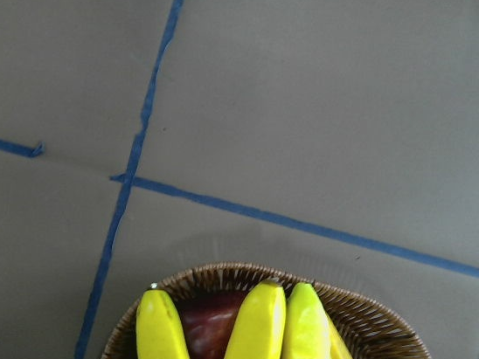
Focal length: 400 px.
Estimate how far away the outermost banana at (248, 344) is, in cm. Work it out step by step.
Actual size ≈ 4.0 cm
Edges: (229, 340), (281, 352)
Size in pixels = √((281 − 229)² + (352 − 340)²) = 53 px
Distance = focal length × actual size ÷ size in pixels = 400 × 4.0 ÷ 53 = 30.2 cm
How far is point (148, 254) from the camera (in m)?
0.395
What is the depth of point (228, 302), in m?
0.352
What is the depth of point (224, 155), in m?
0.401
